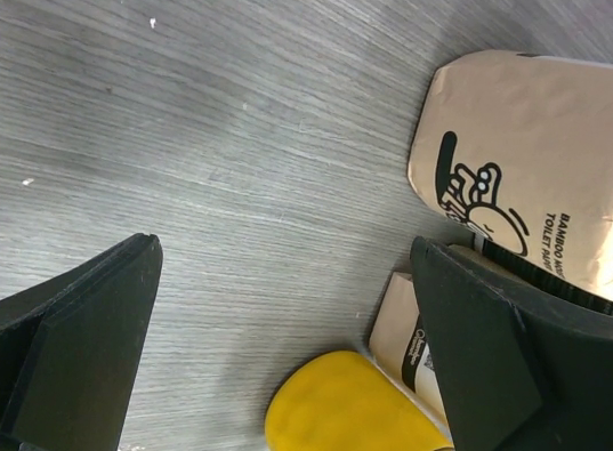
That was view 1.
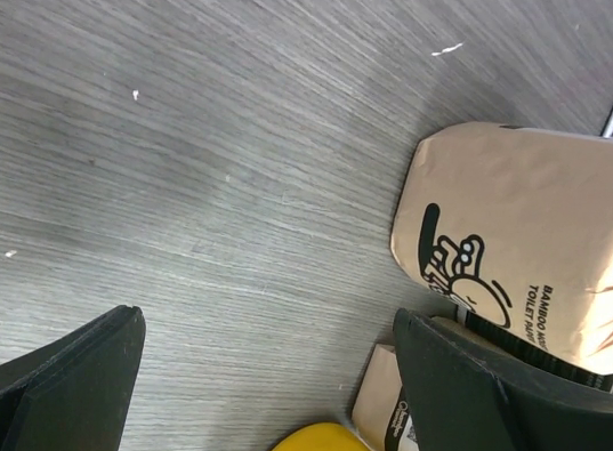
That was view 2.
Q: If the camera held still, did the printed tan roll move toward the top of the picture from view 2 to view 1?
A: yes
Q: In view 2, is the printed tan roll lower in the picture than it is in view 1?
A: yes
